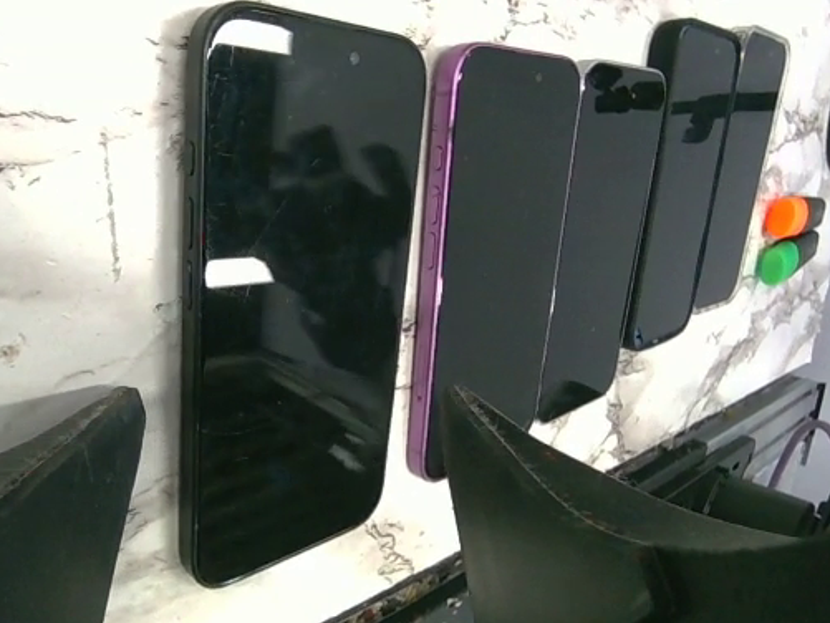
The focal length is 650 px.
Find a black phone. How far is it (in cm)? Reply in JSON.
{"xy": [696, 53], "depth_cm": 28.6}
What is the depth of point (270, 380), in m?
0.17
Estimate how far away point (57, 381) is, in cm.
14.0
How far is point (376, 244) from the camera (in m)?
0.18
